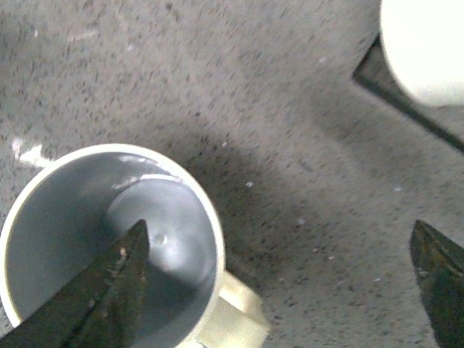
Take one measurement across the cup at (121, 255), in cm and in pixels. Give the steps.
True size ≈ 10.7 cm
Opposite edges: (13, 206), (266, 321)
Apparent size = sqrt((266 - 13)^2 + (321 - 206)^2) = 278 px
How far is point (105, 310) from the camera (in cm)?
7.8
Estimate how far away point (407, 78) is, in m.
0.178
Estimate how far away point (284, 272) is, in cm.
23.5
